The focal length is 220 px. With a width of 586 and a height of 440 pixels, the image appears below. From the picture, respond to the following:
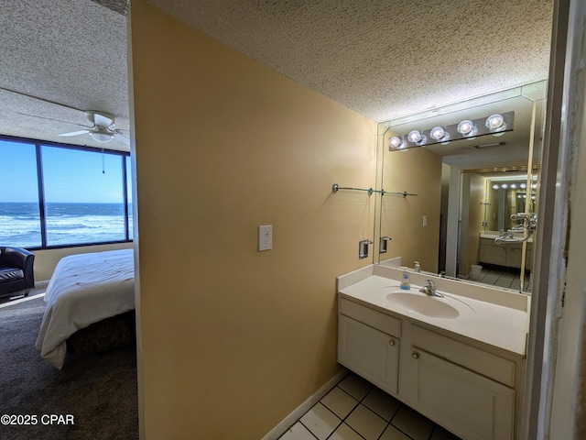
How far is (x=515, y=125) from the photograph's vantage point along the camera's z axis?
1436 mm

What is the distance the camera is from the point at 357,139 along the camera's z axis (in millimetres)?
1785

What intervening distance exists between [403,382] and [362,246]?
3.11 ft

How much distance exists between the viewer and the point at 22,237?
360 centimetres

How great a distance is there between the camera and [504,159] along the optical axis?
1502 mm

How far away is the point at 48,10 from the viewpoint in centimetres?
95

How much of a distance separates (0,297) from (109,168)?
240cm

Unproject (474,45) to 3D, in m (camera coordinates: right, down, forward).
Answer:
(0.82, -0.79, 1.01)

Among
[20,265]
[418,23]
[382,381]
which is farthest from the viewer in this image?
[20,265]

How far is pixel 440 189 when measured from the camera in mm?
1830

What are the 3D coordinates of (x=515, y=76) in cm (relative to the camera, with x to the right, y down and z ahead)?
(123, -79, 124)

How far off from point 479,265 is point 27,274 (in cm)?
526

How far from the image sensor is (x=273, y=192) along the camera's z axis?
127 cm

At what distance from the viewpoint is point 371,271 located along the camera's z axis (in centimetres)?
204

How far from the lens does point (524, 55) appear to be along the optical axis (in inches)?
42.1

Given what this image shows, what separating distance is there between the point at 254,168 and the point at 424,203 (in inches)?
60.5

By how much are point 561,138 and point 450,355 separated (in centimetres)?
135

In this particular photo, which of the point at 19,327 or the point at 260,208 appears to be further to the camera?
the point at 19,327

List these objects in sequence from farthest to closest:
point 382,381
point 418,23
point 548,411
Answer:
point 382,381 → point 418,23 → point 548,411

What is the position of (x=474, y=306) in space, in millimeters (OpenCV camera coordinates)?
(1184, 564, 1463)

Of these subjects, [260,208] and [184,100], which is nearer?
[184,100]

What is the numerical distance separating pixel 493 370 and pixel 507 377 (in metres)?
0.05

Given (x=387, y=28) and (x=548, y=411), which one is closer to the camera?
(x=548, y=411)
